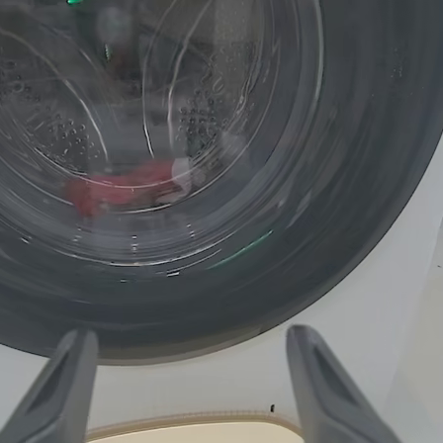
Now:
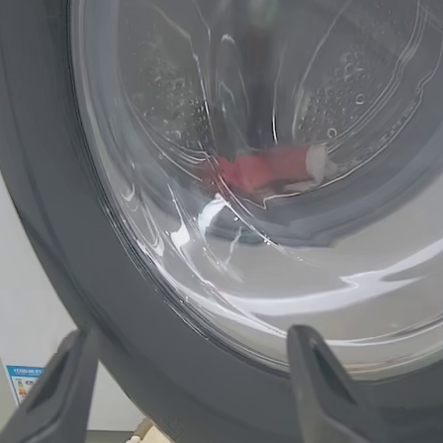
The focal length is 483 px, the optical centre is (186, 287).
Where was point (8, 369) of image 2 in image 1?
out of view
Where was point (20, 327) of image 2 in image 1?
out of view
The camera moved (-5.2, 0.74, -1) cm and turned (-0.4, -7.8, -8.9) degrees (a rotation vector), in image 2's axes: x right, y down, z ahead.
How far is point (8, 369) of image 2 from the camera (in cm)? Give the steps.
In image 1: out of view, so can't triangulate
Estimated depth ≈ 53.1 cm
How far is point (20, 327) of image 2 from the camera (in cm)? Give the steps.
In image 1: out of view, so can't triangulate
Estimated depth ≈ 48.9 cm
